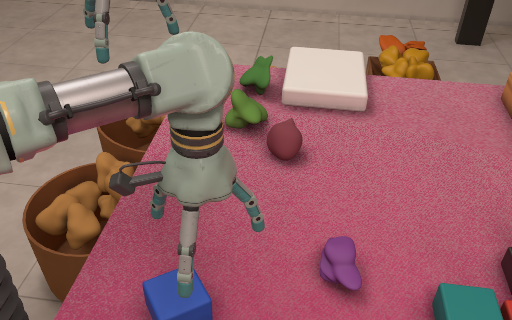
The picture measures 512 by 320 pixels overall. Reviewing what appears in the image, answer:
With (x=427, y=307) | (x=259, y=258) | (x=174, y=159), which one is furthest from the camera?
(x=259, y=258)

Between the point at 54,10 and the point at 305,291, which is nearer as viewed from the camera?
the point at 305,291

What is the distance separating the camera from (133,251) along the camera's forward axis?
0.93m

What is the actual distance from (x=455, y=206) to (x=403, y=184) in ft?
0.40

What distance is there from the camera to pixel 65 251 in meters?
1.94

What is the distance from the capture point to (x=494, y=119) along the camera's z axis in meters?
1.36

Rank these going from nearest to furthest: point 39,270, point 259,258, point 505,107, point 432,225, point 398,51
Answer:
point 259,258 → point 432,225 → point 505,107 → point 39,270 → point 398,51

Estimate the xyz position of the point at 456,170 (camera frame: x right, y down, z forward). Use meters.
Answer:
(0.482, 0.025, 1.163)

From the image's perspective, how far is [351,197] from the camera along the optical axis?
1076 millimetres

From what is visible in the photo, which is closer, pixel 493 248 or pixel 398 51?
pixel 493 248

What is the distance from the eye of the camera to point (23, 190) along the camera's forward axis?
2.26 m

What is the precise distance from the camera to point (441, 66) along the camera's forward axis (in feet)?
11.24

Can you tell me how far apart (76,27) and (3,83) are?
3809mm

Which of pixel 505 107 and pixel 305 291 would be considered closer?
pixel 305 291

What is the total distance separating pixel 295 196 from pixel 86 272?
458 mm

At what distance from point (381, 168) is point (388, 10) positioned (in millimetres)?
3354

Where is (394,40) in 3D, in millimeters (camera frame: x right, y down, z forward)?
(795, -686, 2773)

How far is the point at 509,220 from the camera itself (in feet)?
3.37

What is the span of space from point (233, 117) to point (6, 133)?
888 mm

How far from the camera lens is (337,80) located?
1.40m

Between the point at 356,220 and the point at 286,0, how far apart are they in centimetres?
353.4

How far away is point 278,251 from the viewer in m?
0.94

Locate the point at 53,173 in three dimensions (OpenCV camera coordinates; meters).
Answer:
(-0.990, 0.066, 2.364)
